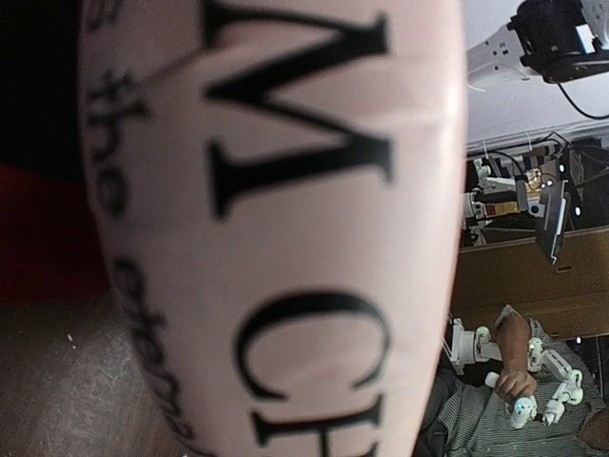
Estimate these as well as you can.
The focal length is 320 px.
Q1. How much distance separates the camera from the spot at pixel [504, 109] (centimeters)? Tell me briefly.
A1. Estimated at 58.9 centimetres.

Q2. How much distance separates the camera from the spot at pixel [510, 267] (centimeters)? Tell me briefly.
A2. Estimated at 242.5 centimetres.

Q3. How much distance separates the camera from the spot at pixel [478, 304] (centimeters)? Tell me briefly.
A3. Estimated at 245.2 centimetres.

